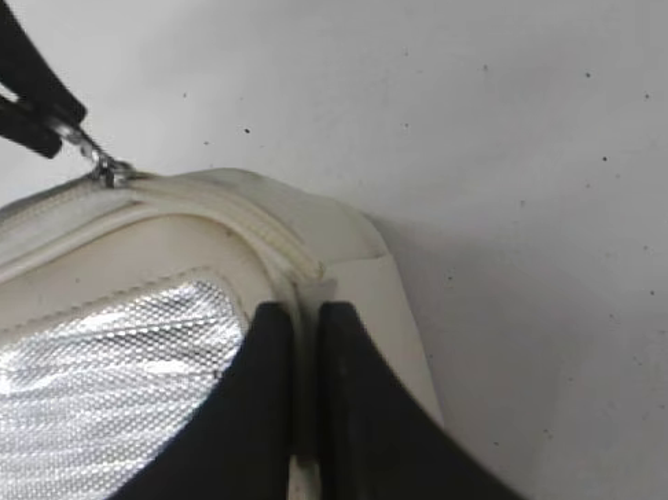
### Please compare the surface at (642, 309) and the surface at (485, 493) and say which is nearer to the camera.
The surface at (485, 493) is in front.

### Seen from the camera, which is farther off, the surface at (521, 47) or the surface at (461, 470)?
Looks like the surface at (521, 47).

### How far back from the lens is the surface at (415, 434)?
Approximately 3.1 in.

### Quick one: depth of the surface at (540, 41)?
Estimated at 9.2 in.

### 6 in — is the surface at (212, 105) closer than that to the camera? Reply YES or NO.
NO

